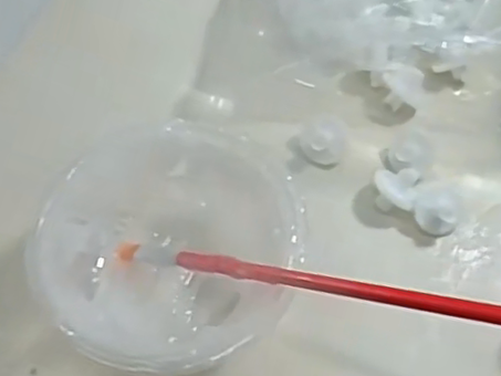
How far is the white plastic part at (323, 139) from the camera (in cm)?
38.6
